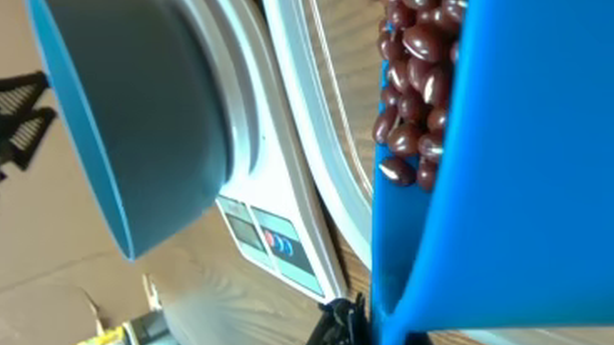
Input: How far does the camera sit from the spot at pixel (94, 279)? Round it.
Output: 113 cm
Input: From the camera's point of view, is the spot at pixel (114, 54) or the spot at pixel (95, 212) farther away?
Output: The spot at pixel (95, 212)
Input: Quick check: how far is the spot at pixel (114, 54) from the spot at pixel (94, 279)? Round it.
Output: 96 cm
Input: Please report the distance between the lens and the spot at pixel (191, 209). Round it.
Output: 31 cm
Input: What's the depth to the spot at pixel (176, 280)? Round it.
Output: 88 cm
Input: Quick one: the spot at pixel (222, 294) or the spot at pixel (87, 242), which is farther out from the camera?
Output: The spot at pixel (87, 242)
Input: Tell me how far it is between the spot at pixel (176, 280) and the spot at pixel (191, 209). Round it.
Output: 61 cm
Input: What is the distance between the spot at pixel (222, 294) and the spot at pixel (87, 242), measured point to point? Round it.
Output: 58 cm
